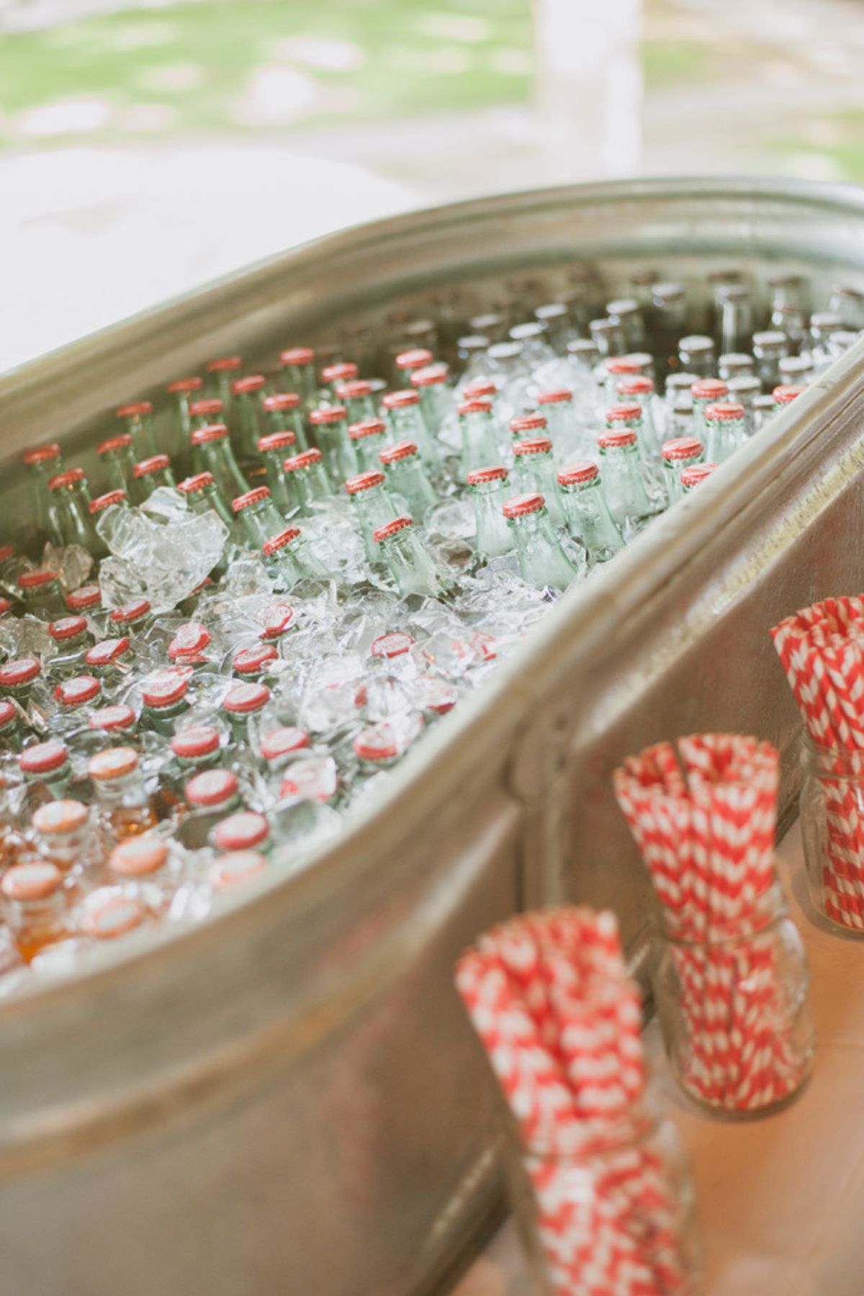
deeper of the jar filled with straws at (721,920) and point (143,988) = the jar filled with straws at (721,920)
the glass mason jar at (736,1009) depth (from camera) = 96.1 cm
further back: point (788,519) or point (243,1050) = point (788,519)
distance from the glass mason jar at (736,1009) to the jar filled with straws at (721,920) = 5.3 cm
